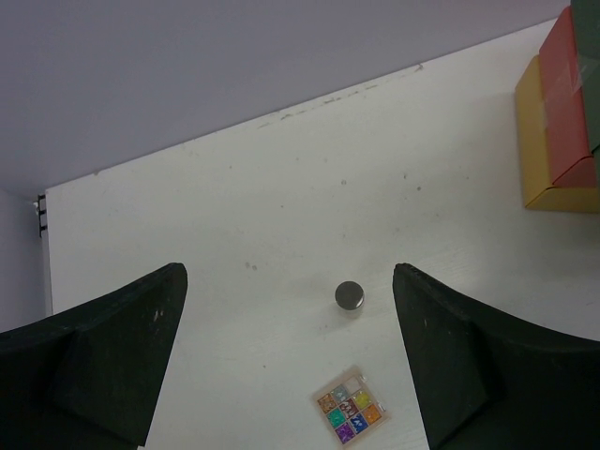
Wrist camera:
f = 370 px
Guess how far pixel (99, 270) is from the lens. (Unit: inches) It's 21.4 in away.
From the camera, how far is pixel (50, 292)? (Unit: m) About 0.546 m from the camera.
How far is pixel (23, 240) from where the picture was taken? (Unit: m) Roughly 0.577 m from the viewpoint.
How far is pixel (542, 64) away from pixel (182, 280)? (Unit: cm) About 54.1 cm, straight-line.
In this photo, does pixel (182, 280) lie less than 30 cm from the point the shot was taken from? yes
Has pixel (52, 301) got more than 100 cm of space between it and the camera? no
